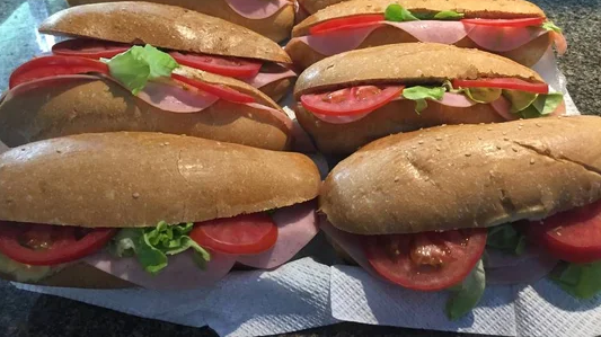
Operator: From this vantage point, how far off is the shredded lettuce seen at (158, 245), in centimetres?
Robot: Around 50.6 centimetres.
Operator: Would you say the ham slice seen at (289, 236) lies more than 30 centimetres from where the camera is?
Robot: Yes.
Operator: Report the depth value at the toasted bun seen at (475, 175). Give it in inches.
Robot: Around 20.4 inches.
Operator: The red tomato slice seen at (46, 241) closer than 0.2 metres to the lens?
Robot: No.
